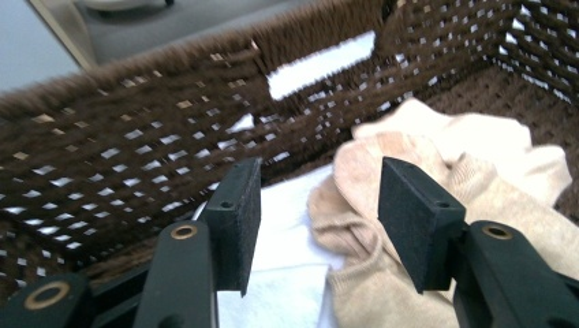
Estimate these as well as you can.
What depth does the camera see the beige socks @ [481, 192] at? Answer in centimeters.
17.3
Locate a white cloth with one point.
[287, 287]
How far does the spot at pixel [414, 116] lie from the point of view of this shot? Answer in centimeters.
22.8
